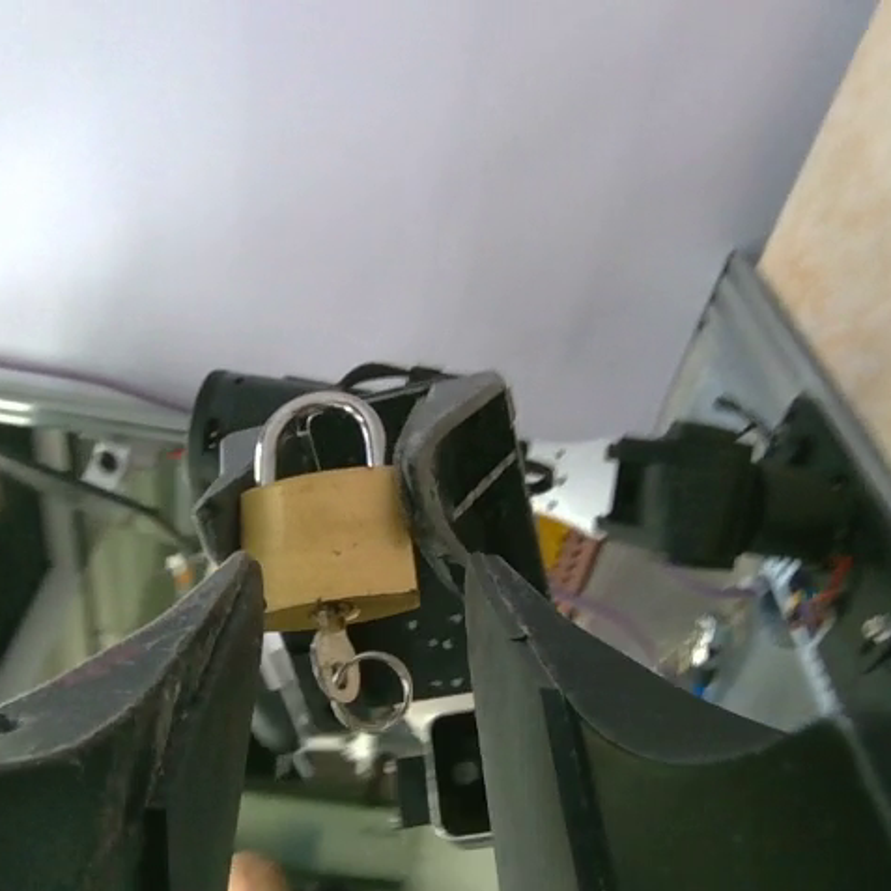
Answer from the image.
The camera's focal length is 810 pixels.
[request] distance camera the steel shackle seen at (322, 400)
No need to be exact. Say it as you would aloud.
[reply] Twenty-one centimetres
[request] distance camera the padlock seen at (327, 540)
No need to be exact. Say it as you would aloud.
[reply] Sixteen centimetres
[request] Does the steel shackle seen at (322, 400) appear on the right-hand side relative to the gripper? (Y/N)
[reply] N
